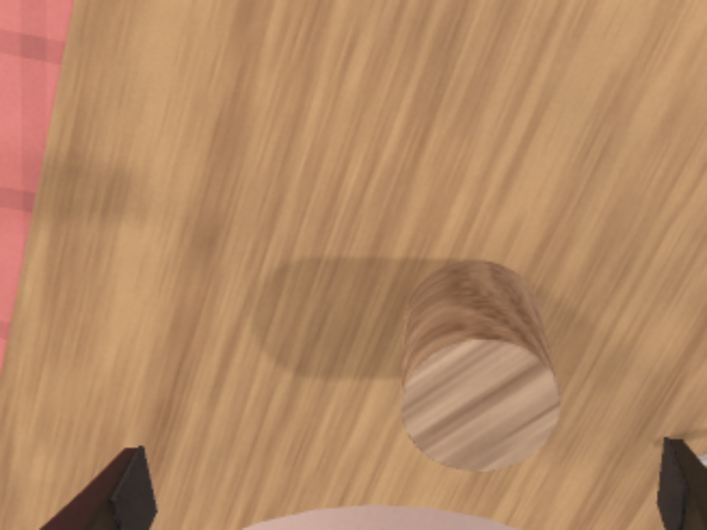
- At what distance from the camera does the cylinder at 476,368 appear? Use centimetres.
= 23.8
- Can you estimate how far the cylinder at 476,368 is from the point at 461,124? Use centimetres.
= 7.4
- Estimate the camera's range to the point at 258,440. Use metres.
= 0.316
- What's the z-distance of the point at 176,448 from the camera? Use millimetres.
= 320
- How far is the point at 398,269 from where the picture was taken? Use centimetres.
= 28.2
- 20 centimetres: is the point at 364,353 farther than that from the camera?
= Yes
